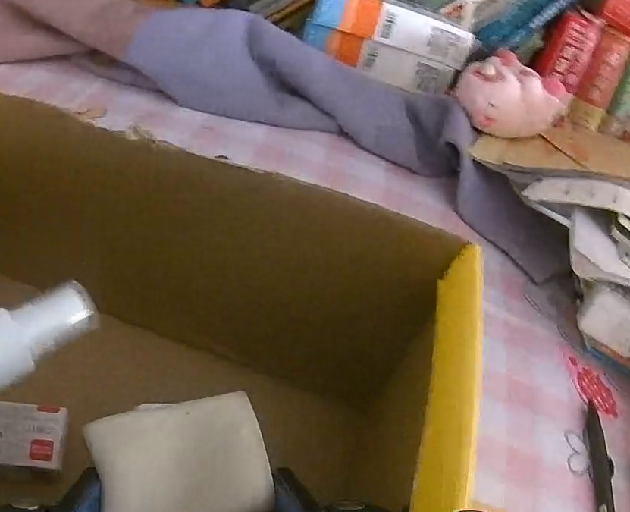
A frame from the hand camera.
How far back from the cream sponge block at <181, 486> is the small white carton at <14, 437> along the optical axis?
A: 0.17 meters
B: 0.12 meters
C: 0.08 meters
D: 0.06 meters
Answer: C
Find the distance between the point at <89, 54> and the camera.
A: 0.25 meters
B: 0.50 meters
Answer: B
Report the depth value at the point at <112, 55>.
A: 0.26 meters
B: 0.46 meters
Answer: B
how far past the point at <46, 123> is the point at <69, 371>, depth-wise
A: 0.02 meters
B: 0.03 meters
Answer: B
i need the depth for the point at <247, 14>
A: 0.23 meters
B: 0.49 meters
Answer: B
